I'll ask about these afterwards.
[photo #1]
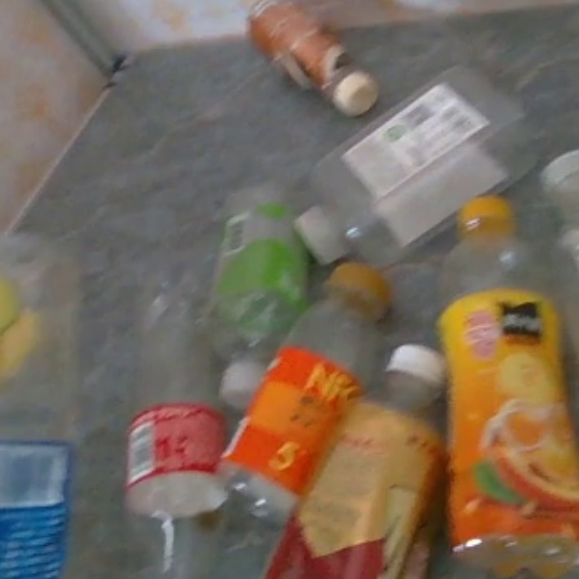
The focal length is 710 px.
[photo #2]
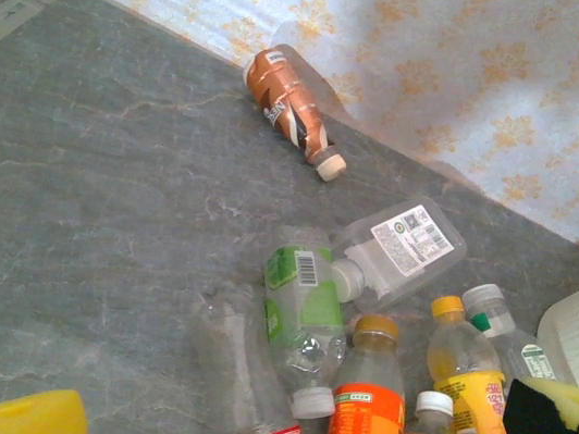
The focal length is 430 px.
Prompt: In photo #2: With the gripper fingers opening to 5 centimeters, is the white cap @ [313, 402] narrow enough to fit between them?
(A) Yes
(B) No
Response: A

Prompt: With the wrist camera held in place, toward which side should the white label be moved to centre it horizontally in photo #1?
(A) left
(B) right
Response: A

